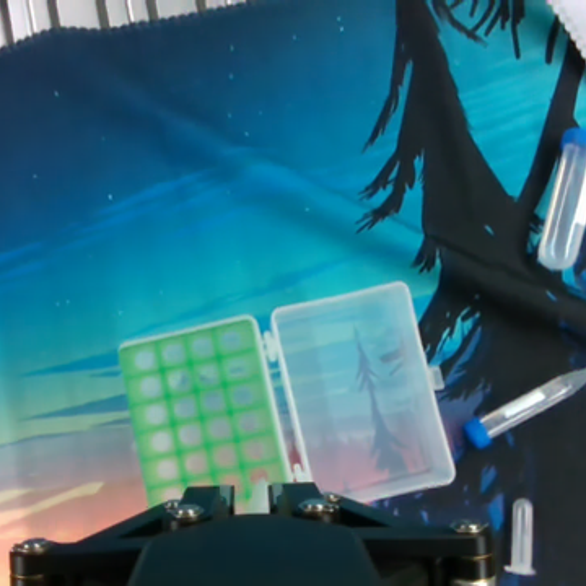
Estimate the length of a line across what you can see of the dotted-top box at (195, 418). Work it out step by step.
Physical size ≈ 8.5 cm
Endpoints: (133, 432), (272, 403)
Size in pixels = √((272 − 133)² + (432 − 403)²) = 142 px
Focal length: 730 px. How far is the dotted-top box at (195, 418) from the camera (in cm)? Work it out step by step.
Distance = focal length × physical size ÷ size in pixels = 730 × 8.5 ÷ 142 = 43.7 cm
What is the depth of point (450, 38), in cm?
58.2
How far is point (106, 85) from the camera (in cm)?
59.6
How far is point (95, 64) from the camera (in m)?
0.598
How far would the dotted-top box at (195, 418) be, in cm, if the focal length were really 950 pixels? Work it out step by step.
Distance = focal length × physical size ÷ size in pixels = 950 × 8.5 ÷ 142 = 56.9 cm
